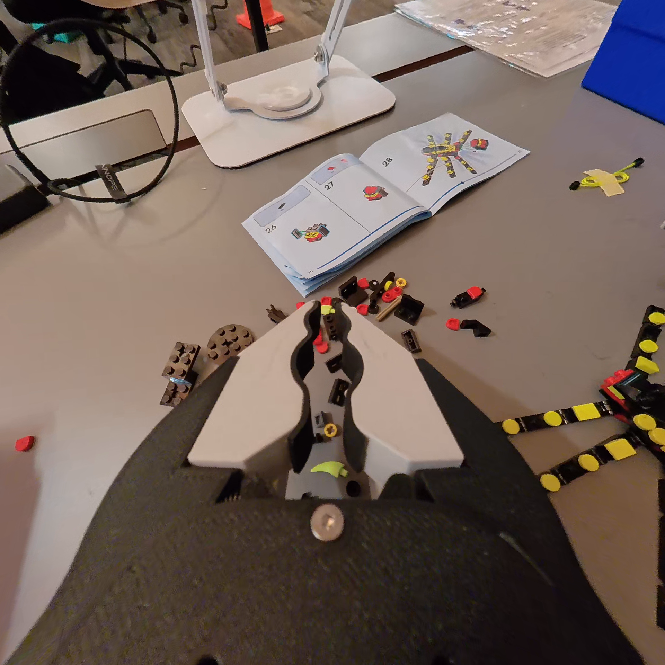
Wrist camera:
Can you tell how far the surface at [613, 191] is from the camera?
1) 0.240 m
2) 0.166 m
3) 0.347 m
1
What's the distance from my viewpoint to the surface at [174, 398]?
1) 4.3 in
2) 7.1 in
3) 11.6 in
2
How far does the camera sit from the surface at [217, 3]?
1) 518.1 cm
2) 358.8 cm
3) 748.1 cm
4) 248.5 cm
4
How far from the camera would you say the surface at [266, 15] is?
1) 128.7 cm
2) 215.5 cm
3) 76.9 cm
2
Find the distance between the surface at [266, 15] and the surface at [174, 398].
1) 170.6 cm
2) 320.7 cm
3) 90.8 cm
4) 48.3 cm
2
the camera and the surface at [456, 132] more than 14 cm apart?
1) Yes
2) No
1
